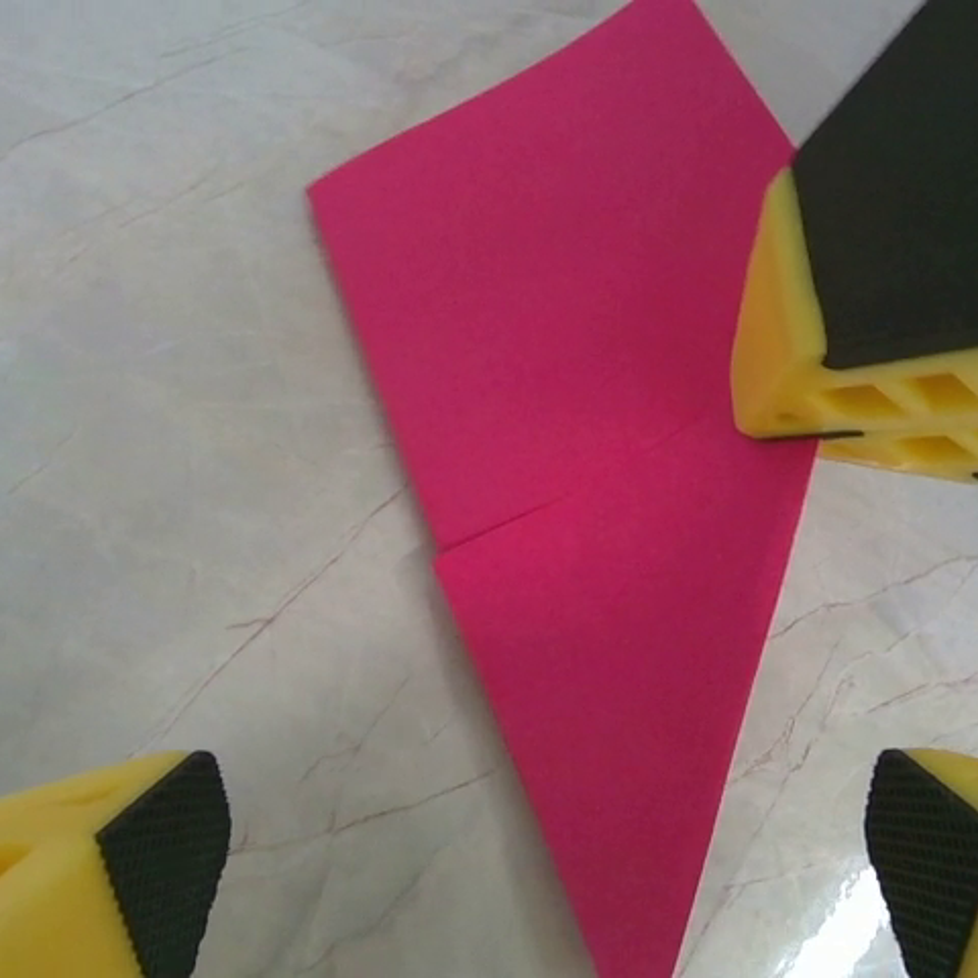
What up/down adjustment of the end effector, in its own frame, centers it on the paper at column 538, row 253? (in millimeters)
It's 41 mm up.

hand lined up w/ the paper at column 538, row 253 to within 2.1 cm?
No.

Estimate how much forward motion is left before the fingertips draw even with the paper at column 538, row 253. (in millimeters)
123 mm along the approach axis.

